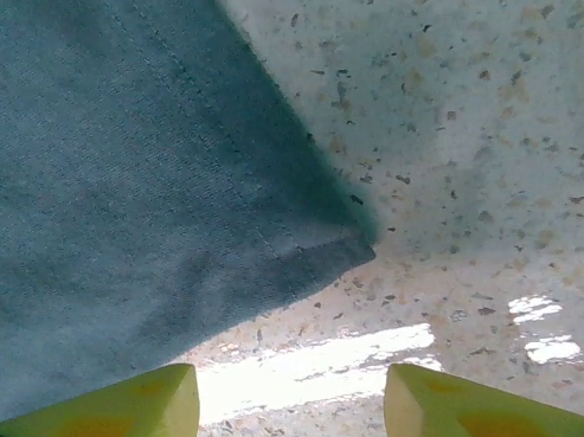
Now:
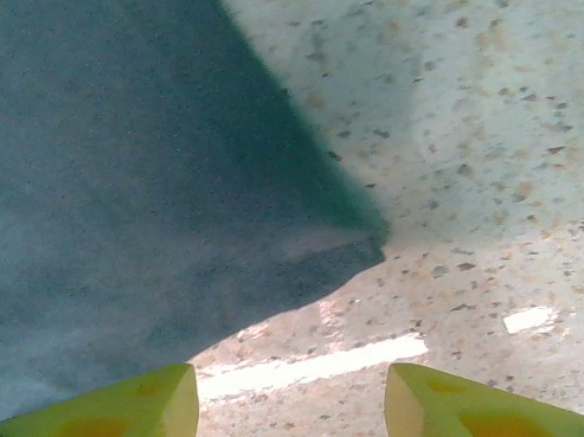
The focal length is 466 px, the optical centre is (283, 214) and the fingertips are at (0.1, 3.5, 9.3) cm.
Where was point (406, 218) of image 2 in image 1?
[426, 262]
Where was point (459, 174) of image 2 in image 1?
[479, 221]
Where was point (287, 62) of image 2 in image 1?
[311, 108]
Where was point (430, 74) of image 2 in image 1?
[452, 123]
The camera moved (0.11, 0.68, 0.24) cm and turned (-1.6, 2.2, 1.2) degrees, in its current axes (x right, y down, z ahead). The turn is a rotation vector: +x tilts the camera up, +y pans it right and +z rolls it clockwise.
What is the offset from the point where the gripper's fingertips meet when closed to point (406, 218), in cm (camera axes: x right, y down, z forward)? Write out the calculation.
Same point in image 1: (426, 262)
Lens distortion: small
With the camera's turn undone = (426, 262) rotated by (1.6, -2.2, -1.2) degrees = (407, 246)
Disparity in y = 246 - 218 = 28 px
Pixels from centre = 246 - 214 = 32 px
Depth = (focal length × move down - pixels from centre × move ahead) / disparity = (466 × 0.68 - 32 × 0.24) / 28 = (316.88 - 7.68) / 28 = 309.2 / 28 = 11.0 cm
Right of the camera = (x - centre x) × depth / focal length = (406 - 283) × 11.0 / 466 = 2.9 cm
Down from the camera = (y - centre y) × depth / focal length = (218 - 214) × 11.0 / 466 = 0.1 cm
Offset = (right, down, depth) - fingertips = (2.9, 0.1, 11.0) - (0.1, 3.5, 9.3) = (2.8, -3.4, 1.7) cm
Between the fingers? no
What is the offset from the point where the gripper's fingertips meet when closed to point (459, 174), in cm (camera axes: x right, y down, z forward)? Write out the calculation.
Same point in image 1: (479, 221)
Lens distortion: small
With the camera's turn undone = (479, 221) rotated by (1.6, -2.2, -1.2) degrees = (458, 204)
Disparity in y = 204 - 174 = 30 px
Pixels from centre = 204 - 214 = -10 px
Depth = (focal length × move down - pixels from centre × move ahead) / disparity = (466 × 0.68 - (-10) × 0.24) / 30 = (316.88 - (-2.4)) / 30 = 319.28 / 30 = 10.6 cm
Right of the camera = (x - centre x) × depth / focal length = (459 - 283) × 10.6 / 466 = 4.0 cm
Down from the camera = (y - centre y) × depth / focal length = (174 - 214) × 10.6 / 466 = -0.9 cm
Offset = (right, down, depth) - fingertips = (4.0, -0.9, 10.6) - (0.1, 3.5, 9.3) = (3.9, -4.4, 1.3) cm
Between the fingers? no
